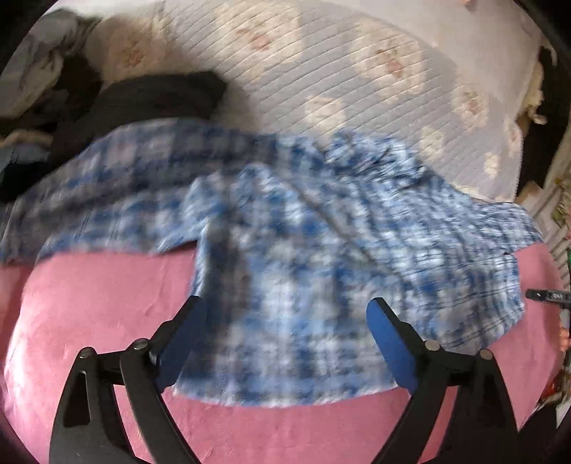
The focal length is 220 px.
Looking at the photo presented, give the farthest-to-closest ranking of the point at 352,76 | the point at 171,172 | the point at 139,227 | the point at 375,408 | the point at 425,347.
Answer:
the point at 352,76
the point at 171,172
the point at 139,227
the point at 375,408
the point at 425,347

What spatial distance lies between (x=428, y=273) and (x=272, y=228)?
21.1 cm

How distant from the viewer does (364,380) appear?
0.163 m

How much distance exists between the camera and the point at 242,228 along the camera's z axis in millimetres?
241

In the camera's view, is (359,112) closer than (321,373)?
No

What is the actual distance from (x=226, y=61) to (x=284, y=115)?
173 mm

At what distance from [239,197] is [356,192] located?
0.653ft

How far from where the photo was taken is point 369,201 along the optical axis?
352 mm

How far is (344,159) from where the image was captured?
1.199 ft

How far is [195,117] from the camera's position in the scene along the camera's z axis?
286 mm

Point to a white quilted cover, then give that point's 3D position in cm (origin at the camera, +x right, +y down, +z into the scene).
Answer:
(339, 71), at (11.5, -34.6, 35.3)

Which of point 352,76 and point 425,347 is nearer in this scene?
point 425,347

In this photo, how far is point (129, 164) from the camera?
0.217 meters

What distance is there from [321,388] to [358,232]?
0.203 meters

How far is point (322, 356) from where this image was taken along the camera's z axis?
173mm

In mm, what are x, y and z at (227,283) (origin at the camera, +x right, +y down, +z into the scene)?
(-51, 41, 193)

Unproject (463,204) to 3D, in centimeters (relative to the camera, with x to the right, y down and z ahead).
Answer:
(43.7, -8.3, 40.4)

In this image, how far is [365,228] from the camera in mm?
299

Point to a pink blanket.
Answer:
(89, 303)
